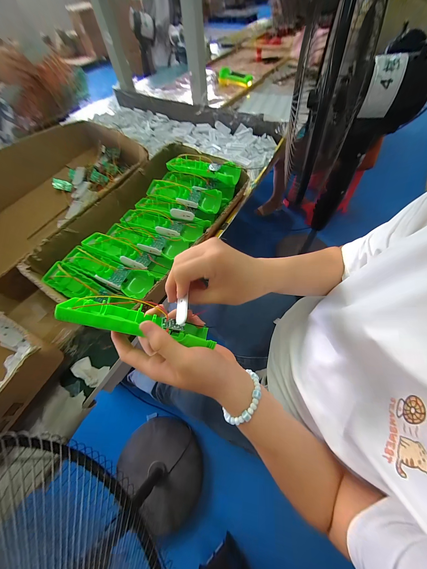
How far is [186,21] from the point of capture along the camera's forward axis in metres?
0.484

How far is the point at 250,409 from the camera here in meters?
0.211

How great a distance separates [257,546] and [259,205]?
1818 millimetres

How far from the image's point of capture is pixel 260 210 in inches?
60.69

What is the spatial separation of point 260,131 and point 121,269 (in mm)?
610

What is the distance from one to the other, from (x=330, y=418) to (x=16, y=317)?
0.556 metres

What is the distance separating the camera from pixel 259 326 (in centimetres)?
46.7

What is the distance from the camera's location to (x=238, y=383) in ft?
0.679

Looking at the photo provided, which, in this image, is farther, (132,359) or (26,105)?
(26,105)

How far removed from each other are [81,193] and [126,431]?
820 mm

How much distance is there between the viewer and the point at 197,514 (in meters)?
0.765

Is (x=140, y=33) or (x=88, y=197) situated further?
(x=140, y=33)

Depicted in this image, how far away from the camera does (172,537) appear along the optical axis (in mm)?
698

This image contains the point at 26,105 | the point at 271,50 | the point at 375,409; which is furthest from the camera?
the point at 271,50

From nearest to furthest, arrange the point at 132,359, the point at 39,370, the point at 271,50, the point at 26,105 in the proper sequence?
the point at 132,359, the point at 39,370, the point at 26,105, the point at 271,50

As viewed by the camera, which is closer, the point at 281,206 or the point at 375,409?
the point at 375,409

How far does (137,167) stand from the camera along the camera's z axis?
42.6 centimetres

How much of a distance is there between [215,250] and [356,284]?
0.684ft

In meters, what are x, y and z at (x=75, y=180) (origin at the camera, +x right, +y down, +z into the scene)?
(-0.339, -0.257, 0.471)

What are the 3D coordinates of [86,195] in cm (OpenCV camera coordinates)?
(-31.2, -21.9, 47.1)

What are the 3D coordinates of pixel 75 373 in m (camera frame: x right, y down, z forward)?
(-0.221, 0.142, 0.307)

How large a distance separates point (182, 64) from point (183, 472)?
2.094m

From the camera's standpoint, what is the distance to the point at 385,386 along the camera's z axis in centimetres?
21.5
